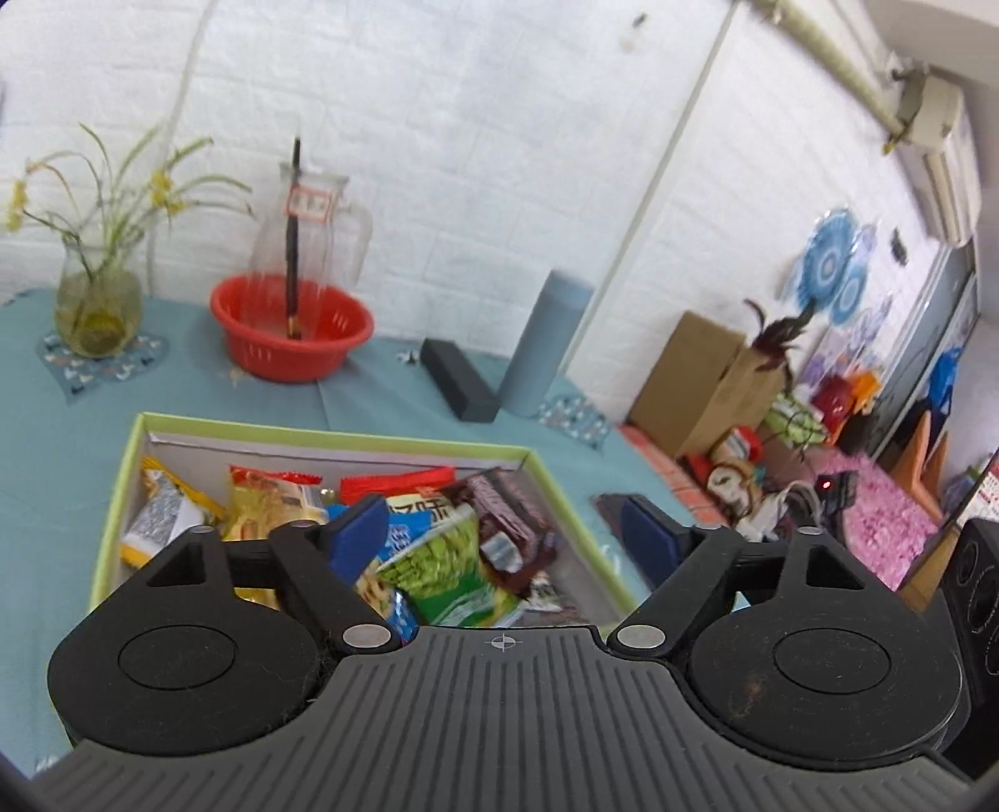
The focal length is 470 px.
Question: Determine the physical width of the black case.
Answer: 6 cm

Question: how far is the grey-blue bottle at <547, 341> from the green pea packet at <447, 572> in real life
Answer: 37 cm

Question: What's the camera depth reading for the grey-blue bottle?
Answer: 56 cm

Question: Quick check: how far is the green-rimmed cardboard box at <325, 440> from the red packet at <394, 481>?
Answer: 5 cm

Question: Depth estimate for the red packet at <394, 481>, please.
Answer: 29 cm

